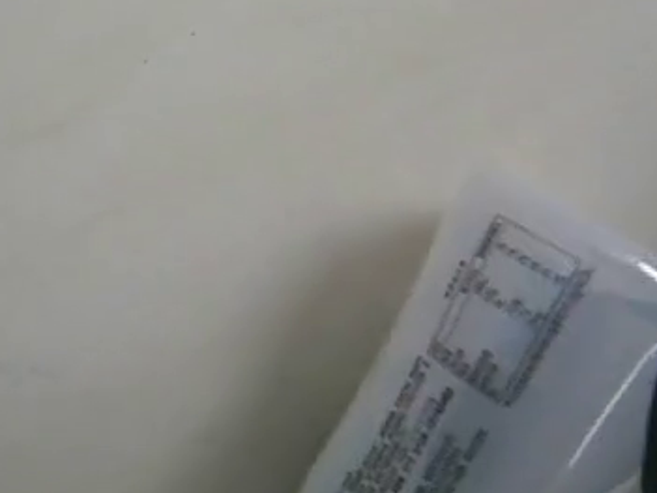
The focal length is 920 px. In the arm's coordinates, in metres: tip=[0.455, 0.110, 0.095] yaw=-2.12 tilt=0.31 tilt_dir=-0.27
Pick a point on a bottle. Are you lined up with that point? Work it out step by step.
Bottle: at (495, 447)
Going straight down, the gripper lands at: (342, 265)
Error right in the picture ≈ 0.032 m
Error up in the picture ≈ -0.024 m
Picture right, in the arm's axes = (cos(yaw), sin(yaw)) = (cos(-2.12), sin(-2.12)) = (-0.522, -0.853)
Picture up, in the arm's axes = (-sin(yaw), cos(yaw)) = (0.853, -0.522)
Move = error right · picture right + error up · picture up = 0.032 · (-0.522, -0.853) + (-0.024) · (0.853, -0.522) = (-0.037, -0.015) m
New position = tip + move = (0.455, 0.110) + (-0.037, -0.015) = (0.418, 0.095) m
Length of the move = √((-0.037)² + (-0.015)²) = 0.040 m
Lined up (within 0.02 m)? 0.040 ≥ 0.02, so no
